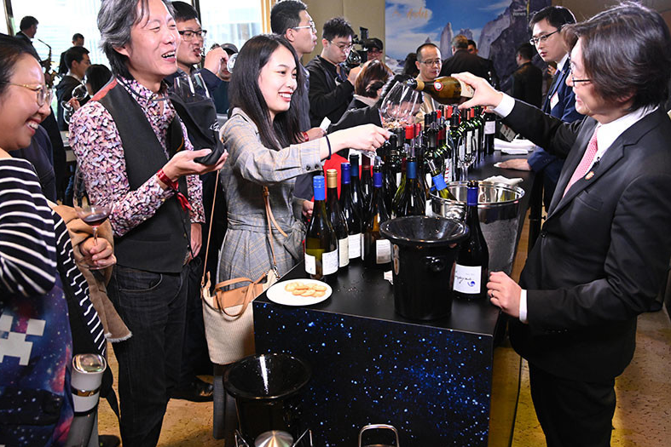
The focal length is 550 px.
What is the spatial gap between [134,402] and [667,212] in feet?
5.32

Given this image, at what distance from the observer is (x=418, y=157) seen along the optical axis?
7.02 feet

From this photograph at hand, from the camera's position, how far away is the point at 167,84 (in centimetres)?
193

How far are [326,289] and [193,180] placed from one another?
0.75 meters

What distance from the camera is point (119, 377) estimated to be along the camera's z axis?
5.83 feet

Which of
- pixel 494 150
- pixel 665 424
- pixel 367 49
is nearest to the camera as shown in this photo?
pixel 665 424

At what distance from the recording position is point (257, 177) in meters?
1.86

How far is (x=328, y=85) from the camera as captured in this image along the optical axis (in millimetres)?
3855

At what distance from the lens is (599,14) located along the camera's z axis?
1447 mm

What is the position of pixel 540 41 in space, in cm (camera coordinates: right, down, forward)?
(127, -114, 338)

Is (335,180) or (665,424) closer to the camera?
(335,180)

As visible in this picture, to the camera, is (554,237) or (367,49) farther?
(367,49)

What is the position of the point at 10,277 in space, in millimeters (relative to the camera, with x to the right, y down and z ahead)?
(-649, 109, 1099)

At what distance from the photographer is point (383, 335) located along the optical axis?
1.45 metres

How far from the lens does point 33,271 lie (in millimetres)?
1118

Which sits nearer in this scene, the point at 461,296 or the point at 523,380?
the point at 461,296

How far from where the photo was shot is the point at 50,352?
1.22 m

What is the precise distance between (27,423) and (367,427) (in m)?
0.73

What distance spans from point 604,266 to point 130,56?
1.48 metres

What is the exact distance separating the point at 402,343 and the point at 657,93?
0.92m

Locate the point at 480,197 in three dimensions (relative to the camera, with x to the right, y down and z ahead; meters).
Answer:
(0.59, -0.10, 2.24)

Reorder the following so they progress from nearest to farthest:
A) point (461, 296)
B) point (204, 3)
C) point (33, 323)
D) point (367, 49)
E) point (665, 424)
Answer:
point (33, 323) → point (461, 296) → point (665, 424) → point (367, 49) → point (204, 3)

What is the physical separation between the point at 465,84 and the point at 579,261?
98 cm
